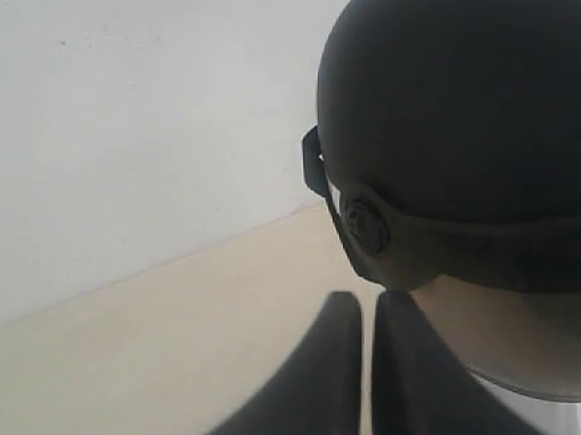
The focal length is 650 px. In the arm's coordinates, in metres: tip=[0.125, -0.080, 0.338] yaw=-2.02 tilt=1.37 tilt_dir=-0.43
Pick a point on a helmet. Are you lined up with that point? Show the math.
Helmet: pixel (519, 92)
Going straight down, the gripper lands: below the picture
Gap right in the picture ≈ 0.051 m
Gap up in the picture ≈ 0.136 m
Picture right, in the arm's axes = (cos(yaw), sin(yaw)) = (cos(-2.02), sin(-2.02)) = (-0.434, -0.901)
Picture up, in the arm's axes = (-sin(yaw), cos(yaw)) = (0.901, -0.434)
Move = gap right × picture right + gap up × picture up = 0.051 × (-0.434, -0.901) + 0.136 × (0.901, -0.434) = (0.100, -0.105) m
New position = tip + move = (0.125, -0.080) + (0.100, -0.105) = (0.225, -0.185) m
Distance to move = √(0.100² + (-0.105)²) = 0.145 m
Lined up (within 0.02 m)? 0.145 ≥ 0.02, so no
